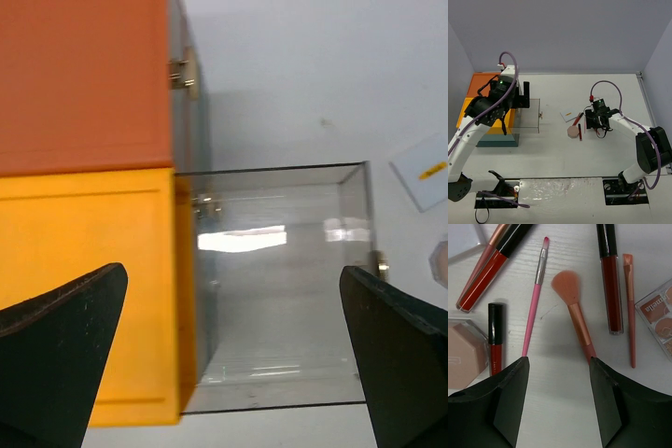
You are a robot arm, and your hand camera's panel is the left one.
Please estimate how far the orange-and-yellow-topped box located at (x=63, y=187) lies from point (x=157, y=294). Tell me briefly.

Best guess: 96 mm.

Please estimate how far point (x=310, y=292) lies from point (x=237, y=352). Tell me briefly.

Best guess: 118 mm.

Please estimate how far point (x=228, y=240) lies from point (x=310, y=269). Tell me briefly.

Best guess: 110 mm.

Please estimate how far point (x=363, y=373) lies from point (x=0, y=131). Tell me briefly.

Best guess: 270 mm.

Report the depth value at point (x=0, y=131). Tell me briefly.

That's 259 mm.

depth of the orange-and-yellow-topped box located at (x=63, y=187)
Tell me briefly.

I'd say 250 mm.

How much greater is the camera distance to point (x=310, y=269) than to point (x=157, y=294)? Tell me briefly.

Approximately 217 mm.

